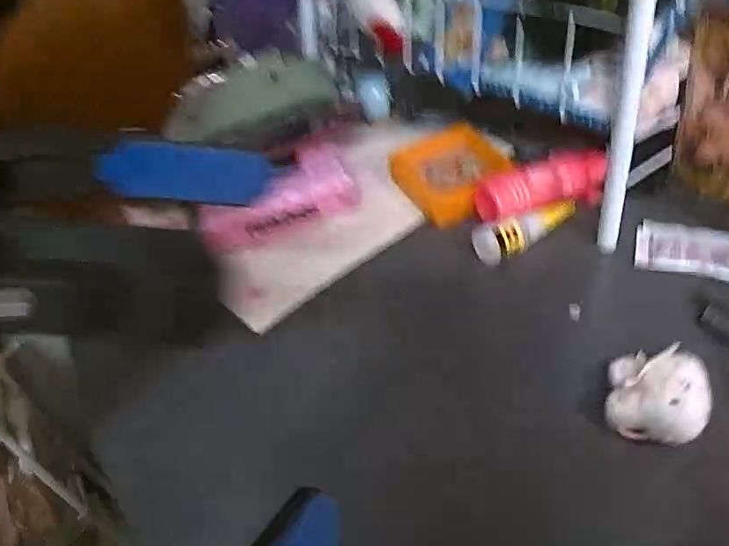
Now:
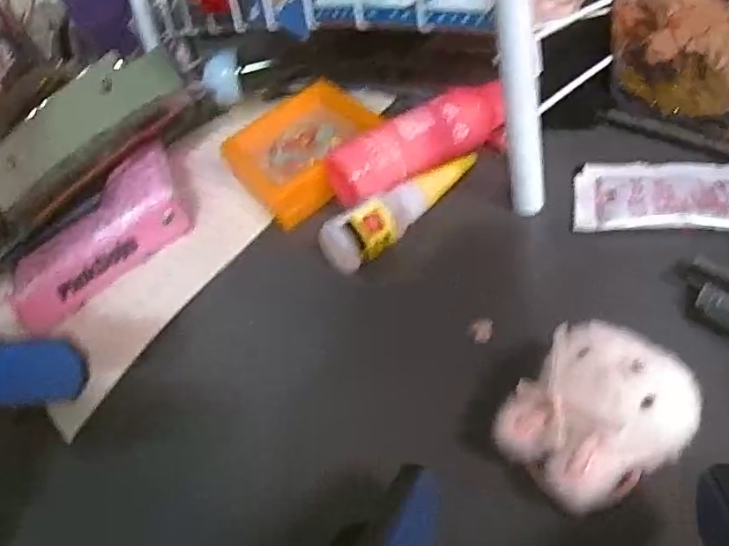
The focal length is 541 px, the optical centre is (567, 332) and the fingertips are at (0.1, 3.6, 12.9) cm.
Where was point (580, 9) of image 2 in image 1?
[658, 115]
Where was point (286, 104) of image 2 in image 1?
[437, 136]
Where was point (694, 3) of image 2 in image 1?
out of view
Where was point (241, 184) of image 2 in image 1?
[398, 187]
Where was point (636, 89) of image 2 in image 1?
[686, 178]
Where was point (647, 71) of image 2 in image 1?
[695, 167]
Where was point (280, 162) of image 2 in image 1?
[436, 180]
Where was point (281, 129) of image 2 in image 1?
[436, 155]
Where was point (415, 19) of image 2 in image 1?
[558, 114]
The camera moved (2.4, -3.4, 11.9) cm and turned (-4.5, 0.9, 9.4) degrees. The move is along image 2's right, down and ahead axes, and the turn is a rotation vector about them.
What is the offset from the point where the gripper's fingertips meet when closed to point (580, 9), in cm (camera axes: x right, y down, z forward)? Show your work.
Match in image 1: (658, 115)
Lens distortion: too large to triangulate
Depth by eye ≈ 20.5 cm
Right of the camera ≈ 0.5 cm
Down from the camera ≈ -14.1 cm
From the fingertips = (right, down, depth) - fingertips = (0.5, -14.1, 20.5) - (0.1, 3.6, 12.9) = (0.4, -17.7, 7.6) cm
Would the fingertips close on that exact spot? no
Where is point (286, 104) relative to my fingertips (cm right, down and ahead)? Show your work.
Match in image 1: (437, 136)
Lens distortion: too large to triangulate
Depth by eye ≈ 24.0 cm
Right of the camera ≈ -14.9 cm
Down from the camera ≈ -12.1 cm
From the fingertips = (right, down, depth) - fingertips = (-14.9, -12.1, 24.0) - (0.1, 3.6, 12.9) = (-15.0, -15.7, 11.1) cm
Would the fingertips close on that exact spot? no
